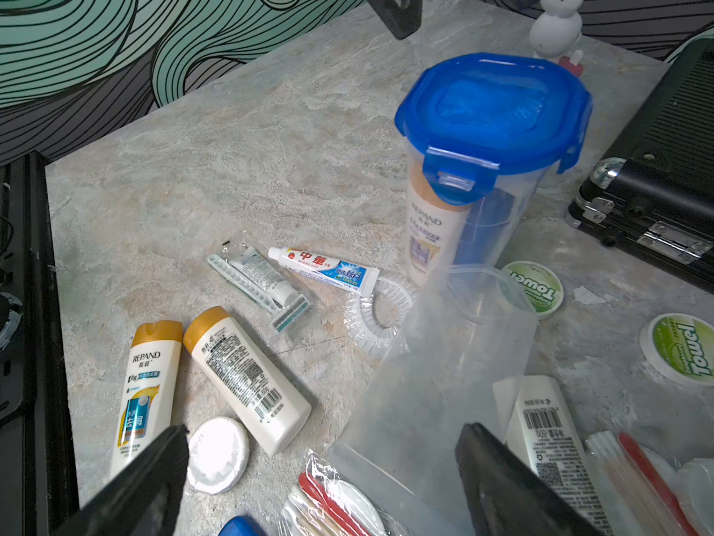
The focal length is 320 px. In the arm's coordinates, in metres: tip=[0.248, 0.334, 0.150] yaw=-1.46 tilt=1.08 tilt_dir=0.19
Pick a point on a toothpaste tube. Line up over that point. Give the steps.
Toothpaste tube: pixel (353, 277)
Where the gripper would land: (349, 475)
Error right in the image: about 0.011 m
Error up in the image: about 0.138 m
Image right, in the arm's axes = (cos(yaw), sin(yaw)) = (cos(-1.46), sin(-1.46)) = (0.111, -0.994)
Image up, in the arm's axes = (-sin(yaw), cos(yaw)) = (0.994, 0.111)
Move = error right * image right + error up * image up = 0.011 * (0.111, -0.994) + 0.138 * (0.994, 0.111) = (0.138, 0.004) m
Target = tip + move = (0.248, 0.334) + (0.138, 0.004) = (0.386, 0.338) m
Length of the move = sqrt(0.138^2 + 0.004^2) = 0.138 m
Lined up before the move (within 0.02 m)? 0.138 >= 0.02, so no
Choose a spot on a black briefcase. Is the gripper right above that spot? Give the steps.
Black briefcase: pixel (665, 201)
Where the gripper would land: (349, 475)
Error right in the image: about 0.229 m
Error up in the image: about 0.146 m
Image right, in the arm's axes = (cos(yaw), sin(yaw)) = (cos(-1.46), sin(-1.46)) = (0.111, -0.994)
Image up, in the arm's axes = (-sin(yaw), cos(yaw)) = (0.994, 0.111)
Move = error right * image right + error up * image up = 0.229 * (0.111, -0.994) + 0.146 * (0.994, 0.111) = (0.171, -0.211) m
Target = tip + move = (0.248, 0.334) + (0.171, -0.211) = (0.419, 0.123) m
Length of the move = sqrt(0.171^2 + (-0.211)^2) = 0.272 m
Lined up (within 0.02 m)? 0.272 >= 0.02, so no
